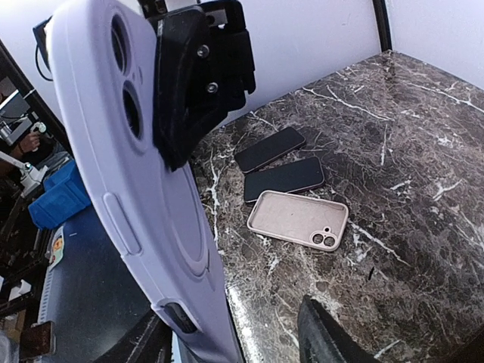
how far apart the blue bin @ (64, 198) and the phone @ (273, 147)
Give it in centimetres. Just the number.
59.5
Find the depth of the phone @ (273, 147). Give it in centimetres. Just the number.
52.4
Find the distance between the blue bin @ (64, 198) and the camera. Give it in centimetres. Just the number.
64.0
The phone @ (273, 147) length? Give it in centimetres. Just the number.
14.2
